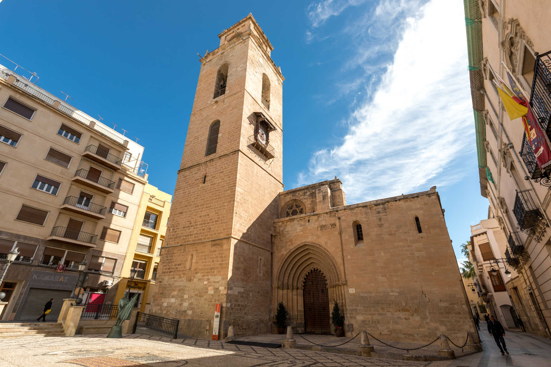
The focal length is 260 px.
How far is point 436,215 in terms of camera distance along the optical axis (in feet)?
35.6

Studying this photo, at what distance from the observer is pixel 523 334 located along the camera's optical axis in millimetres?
14344

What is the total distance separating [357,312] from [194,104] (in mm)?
15383

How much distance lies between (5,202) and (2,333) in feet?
25.7

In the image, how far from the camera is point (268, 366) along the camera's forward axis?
5.36 metres

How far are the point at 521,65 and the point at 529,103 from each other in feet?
5.09

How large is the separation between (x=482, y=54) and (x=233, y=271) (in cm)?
1299

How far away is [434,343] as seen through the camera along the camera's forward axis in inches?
367

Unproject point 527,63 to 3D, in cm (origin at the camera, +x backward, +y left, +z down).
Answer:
(-615, -591, -282)

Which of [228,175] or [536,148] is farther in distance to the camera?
[228,175]

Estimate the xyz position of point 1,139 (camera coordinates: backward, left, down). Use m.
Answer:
(-13.35, 14.02, -2.25)

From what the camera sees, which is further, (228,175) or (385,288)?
(228,175)

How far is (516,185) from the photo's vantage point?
9.16 metres

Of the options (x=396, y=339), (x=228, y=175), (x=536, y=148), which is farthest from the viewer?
(x=228, y=175)

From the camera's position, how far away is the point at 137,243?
63.5 feet

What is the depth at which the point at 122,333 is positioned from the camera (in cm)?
958

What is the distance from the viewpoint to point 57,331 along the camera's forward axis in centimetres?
897

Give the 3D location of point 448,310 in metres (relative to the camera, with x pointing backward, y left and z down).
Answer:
(-9.48, -6.26, 4.62)

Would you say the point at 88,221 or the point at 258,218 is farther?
the point at 88,221

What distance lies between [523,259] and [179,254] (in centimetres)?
1496

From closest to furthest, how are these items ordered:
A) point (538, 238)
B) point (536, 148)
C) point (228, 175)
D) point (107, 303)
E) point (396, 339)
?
point (536, 148) < point (538, 238) < point (396, 339) < point (228, 175) < point (107, 303)

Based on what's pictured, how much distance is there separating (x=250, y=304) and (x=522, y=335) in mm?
14901

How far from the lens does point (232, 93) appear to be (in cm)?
1565
